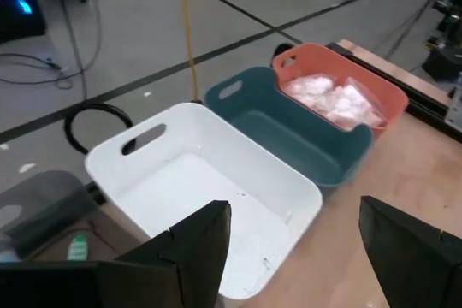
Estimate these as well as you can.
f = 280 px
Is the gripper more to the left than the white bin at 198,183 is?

Nope

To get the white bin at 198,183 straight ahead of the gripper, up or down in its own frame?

down

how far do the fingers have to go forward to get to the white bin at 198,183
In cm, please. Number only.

21.8

